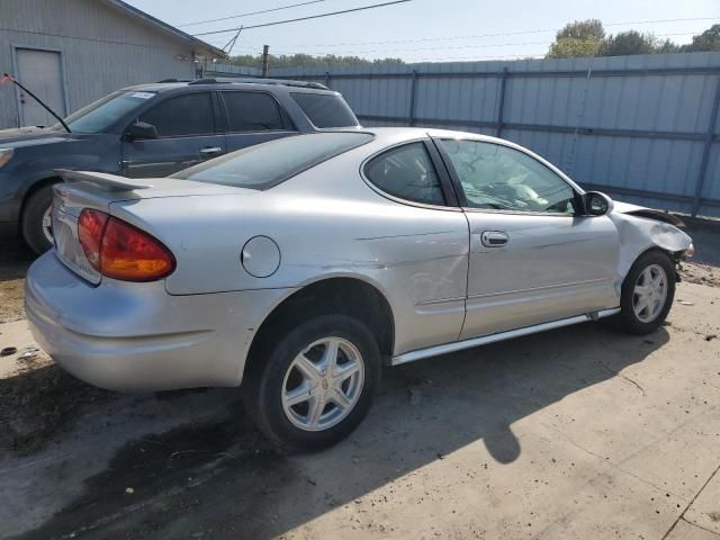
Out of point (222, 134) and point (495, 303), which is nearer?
point (495, 303)

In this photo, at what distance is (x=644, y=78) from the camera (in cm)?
1045

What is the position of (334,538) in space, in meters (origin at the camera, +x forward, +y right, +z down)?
(2.39, -0.10, 1.07)

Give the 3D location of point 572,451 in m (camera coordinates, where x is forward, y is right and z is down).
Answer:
(3.07, 1.09, 0.93)

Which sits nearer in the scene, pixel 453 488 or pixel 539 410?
pixel 453 488

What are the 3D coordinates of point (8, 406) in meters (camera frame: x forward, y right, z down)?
(3.23, -1.89, 0.74)

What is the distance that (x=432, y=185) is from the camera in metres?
3.36

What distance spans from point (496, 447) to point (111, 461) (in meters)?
1.89

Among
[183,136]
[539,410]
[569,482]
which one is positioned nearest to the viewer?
[569,482]

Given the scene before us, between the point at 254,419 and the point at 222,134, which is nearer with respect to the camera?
the point at 254,419

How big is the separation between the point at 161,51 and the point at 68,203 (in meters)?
14.0

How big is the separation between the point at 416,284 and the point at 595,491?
50.3 inches

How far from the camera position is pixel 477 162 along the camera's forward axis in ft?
12.1

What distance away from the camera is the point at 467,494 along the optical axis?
2.70m

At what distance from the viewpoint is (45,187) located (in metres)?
5.66

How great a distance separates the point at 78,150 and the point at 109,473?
3971 millimetres

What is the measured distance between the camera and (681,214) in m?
10.5

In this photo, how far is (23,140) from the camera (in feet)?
19.1

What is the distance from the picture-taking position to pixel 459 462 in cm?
294

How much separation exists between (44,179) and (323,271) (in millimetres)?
4133

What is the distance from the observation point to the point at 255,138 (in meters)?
6.60

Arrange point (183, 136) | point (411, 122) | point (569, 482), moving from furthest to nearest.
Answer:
point (411, 122) → point (183, 136) → point (569, 482)

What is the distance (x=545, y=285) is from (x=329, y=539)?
2.13 metres
